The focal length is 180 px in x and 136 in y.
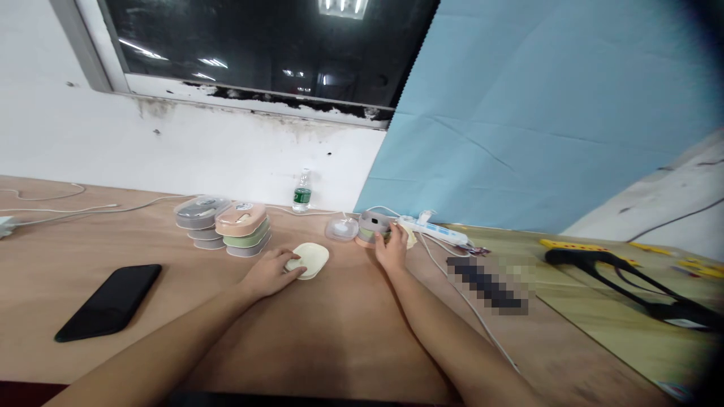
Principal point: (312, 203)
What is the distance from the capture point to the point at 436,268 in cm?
50.0

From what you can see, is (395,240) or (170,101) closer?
(395,240)

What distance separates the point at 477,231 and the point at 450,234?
222mm

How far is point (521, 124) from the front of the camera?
0.54m

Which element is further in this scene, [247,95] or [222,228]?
[247,95]

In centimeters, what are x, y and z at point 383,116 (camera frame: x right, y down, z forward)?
(22.4, -36.6, 56.7)

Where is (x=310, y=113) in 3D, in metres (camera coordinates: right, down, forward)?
(-0.005, -0.383, 0.572)

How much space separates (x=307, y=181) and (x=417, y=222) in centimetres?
47.2

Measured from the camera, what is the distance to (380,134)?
0.57 metres

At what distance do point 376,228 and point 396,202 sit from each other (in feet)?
0.99

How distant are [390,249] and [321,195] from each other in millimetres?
370

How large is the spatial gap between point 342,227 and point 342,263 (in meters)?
0.16

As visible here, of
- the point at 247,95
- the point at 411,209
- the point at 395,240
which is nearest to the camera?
the point at 395,240

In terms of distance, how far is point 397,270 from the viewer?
1.346 feet

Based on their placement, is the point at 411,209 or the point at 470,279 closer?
the point at 470,279

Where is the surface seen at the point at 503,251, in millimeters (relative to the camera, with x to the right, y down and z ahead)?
(650, 214, 610)

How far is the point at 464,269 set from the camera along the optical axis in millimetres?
498

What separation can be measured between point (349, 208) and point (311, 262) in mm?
381

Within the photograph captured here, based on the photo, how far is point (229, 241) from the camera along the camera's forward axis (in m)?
0.44

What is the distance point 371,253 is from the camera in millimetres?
523

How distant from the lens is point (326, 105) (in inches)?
21.94

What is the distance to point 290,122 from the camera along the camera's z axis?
0.55m

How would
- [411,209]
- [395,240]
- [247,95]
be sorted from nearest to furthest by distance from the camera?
[395,240] → [247,95] → [411,209]
